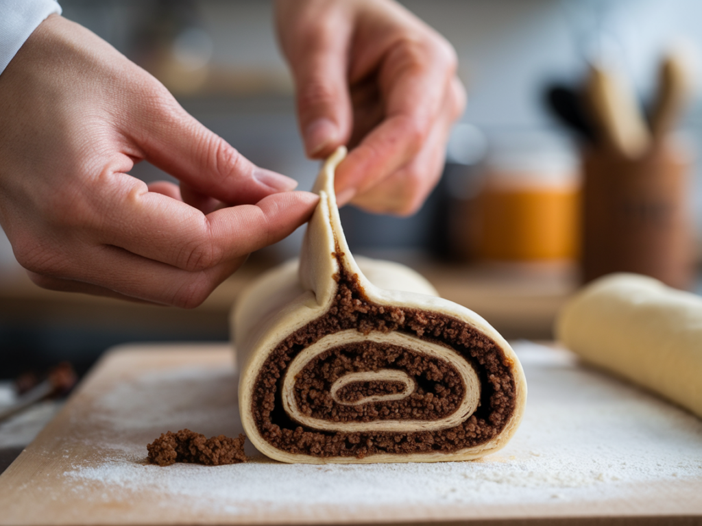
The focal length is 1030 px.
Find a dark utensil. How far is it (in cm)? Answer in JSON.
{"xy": [570, 111], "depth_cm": 93.0}
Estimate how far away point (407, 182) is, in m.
0.640
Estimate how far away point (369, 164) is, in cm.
55.4
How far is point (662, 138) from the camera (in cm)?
85.0
